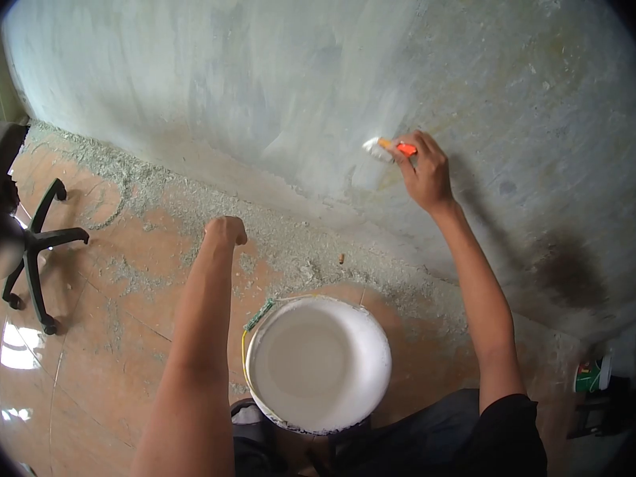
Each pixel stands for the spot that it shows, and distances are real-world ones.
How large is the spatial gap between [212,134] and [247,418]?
2.293 feet

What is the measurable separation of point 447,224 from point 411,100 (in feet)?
0.67

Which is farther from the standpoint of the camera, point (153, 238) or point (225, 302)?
point (153, 238)

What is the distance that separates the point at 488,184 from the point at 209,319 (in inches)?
21.02

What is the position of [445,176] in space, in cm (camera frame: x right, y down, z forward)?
(17.3, -8.3, 29.2)

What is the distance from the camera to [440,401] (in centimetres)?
32.5

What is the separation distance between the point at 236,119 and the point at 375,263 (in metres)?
0.58

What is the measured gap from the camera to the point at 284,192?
65.4 cm

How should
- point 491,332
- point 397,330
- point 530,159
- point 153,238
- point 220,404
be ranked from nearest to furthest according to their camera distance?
point 220,404 < point 491,332 < point 530,159 < point 153,238 < point 397,330

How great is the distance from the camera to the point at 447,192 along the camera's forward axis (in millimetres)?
306

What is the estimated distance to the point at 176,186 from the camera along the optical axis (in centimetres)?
69.2

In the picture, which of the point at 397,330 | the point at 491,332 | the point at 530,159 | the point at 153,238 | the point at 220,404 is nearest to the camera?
the point at 220,404

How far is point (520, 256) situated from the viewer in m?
0.54

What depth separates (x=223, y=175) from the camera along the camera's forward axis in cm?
66.4

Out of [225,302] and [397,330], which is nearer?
[225,302]

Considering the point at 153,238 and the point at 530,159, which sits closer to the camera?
the point at 530,159

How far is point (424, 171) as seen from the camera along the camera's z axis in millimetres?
282

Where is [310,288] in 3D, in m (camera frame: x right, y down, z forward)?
(-0.020, 0.140, 0.677)

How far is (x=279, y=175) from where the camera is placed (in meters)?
0.60

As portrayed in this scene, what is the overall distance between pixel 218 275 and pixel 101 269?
57.1 cm

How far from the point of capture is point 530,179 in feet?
1.14

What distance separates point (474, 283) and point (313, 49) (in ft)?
1.40

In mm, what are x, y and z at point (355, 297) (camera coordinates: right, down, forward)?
(111, 175, 706)
